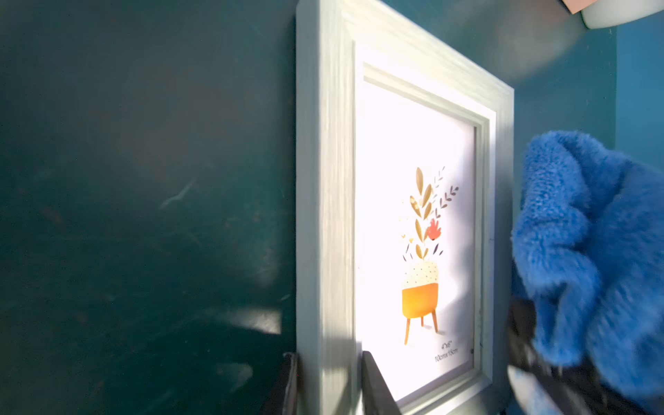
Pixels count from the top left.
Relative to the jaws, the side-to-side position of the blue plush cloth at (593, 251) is 110 millimetres right.
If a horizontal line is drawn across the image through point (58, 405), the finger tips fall above it.
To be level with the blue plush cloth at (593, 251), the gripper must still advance 17 millimetres.
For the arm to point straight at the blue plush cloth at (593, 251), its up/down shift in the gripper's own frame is 32 millimetres up.
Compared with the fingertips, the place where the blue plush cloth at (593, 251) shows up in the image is higher.
